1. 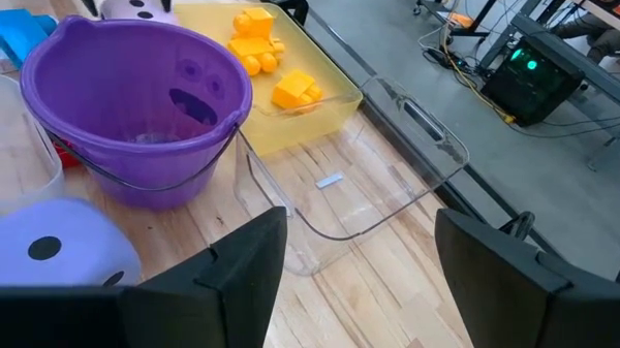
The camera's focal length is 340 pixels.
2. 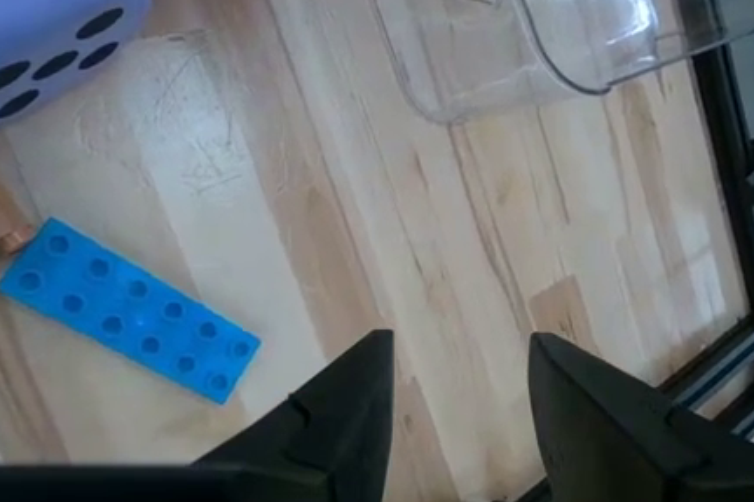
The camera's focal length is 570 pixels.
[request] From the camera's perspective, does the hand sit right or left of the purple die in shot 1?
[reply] Right.
